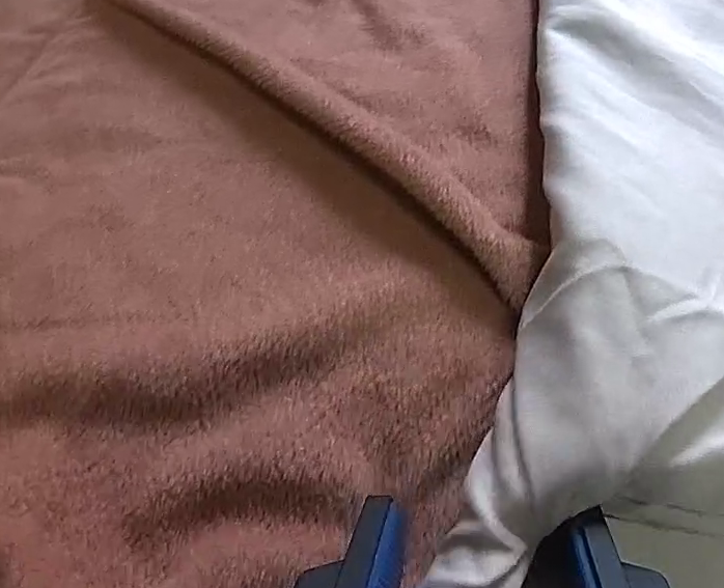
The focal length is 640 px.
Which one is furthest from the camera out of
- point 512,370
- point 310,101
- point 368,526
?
point 310,101

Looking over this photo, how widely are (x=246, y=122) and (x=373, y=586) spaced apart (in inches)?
5.71

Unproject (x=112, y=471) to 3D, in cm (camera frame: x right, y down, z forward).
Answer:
(-5.5, 3.7, 12.7)

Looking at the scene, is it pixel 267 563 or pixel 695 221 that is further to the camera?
pixel 695 221

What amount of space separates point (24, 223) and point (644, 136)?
184 millimetres

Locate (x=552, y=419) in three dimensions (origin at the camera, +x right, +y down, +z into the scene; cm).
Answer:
(3.5, 2.3, 11.1)

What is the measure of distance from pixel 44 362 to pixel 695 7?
10.42 inches

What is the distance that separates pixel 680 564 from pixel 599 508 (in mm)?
24

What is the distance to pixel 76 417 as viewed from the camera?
0.444 feet

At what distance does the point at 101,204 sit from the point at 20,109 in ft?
0.248

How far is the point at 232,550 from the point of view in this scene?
11.6 cm

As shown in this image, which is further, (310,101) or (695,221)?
(310,101)

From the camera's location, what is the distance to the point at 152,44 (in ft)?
0.725

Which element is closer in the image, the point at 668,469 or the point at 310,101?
the point at 668,469

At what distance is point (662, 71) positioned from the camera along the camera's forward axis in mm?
187

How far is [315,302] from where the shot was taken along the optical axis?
0.490 feet

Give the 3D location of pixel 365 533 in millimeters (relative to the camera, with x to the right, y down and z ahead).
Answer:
(0, 40, 101)

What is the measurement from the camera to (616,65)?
18.8cm

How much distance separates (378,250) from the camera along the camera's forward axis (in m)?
0.158

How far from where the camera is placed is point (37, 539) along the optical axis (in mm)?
116

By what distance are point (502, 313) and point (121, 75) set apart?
0.533 feet

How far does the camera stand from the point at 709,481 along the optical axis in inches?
4.07

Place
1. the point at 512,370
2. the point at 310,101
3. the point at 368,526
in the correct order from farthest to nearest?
the point at 310,101
the point at 512,370
the point at 368,526
